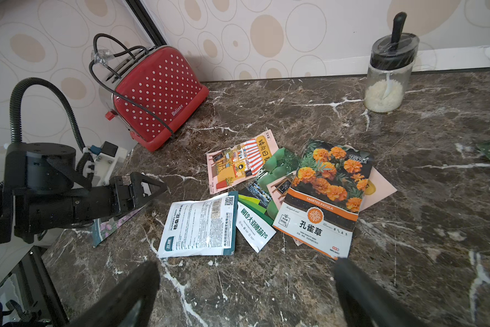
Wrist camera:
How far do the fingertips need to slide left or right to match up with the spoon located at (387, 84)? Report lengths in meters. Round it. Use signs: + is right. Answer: 0.24
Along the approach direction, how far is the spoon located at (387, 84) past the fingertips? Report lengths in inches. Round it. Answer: 11
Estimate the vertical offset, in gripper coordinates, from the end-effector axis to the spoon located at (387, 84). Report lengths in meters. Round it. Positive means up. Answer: 0.06
